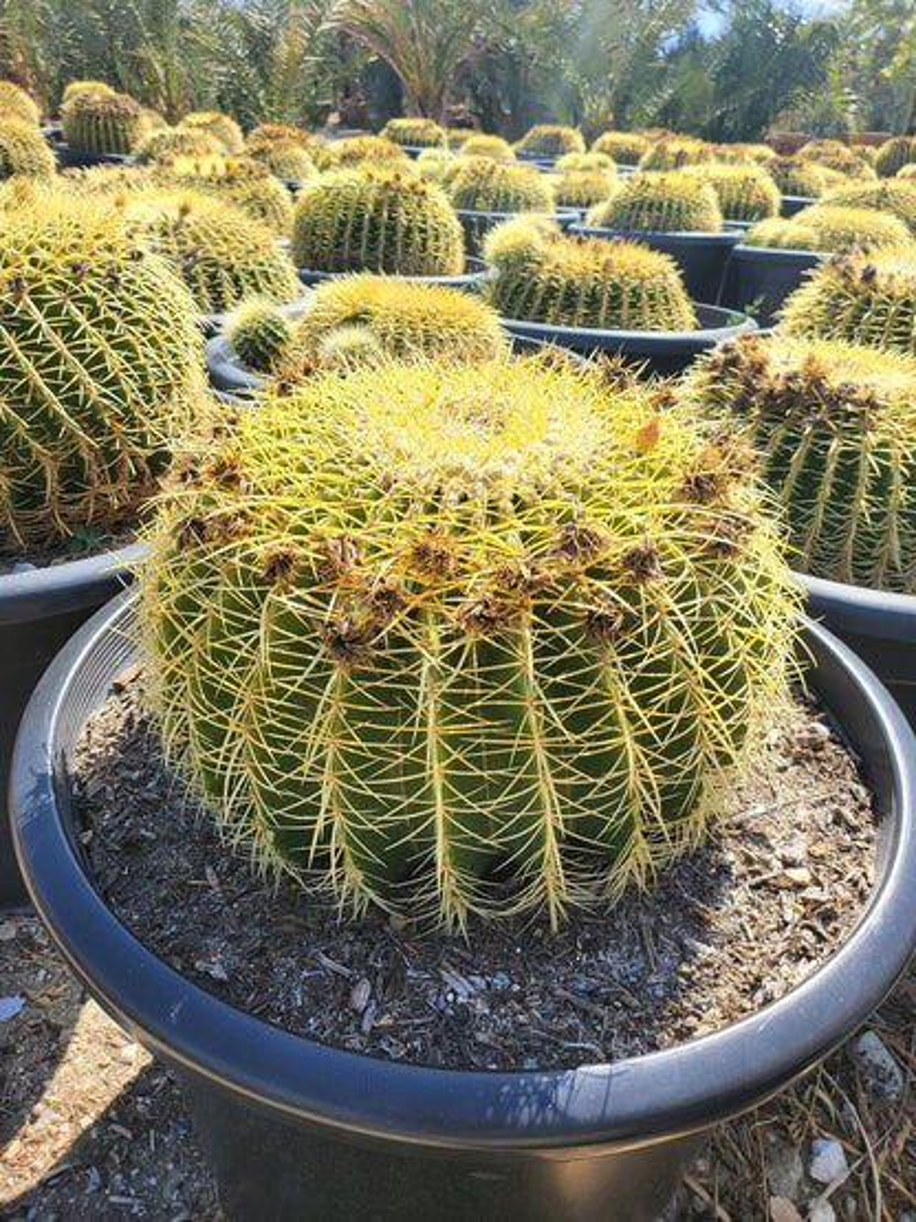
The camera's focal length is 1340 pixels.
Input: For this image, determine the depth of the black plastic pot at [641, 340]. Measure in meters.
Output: 3.08
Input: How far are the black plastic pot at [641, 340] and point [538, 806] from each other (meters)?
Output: 1.87
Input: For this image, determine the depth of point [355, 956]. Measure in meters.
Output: 1.50
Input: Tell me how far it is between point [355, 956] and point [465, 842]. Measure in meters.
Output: 0.18
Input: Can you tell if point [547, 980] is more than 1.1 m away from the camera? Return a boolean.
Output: true
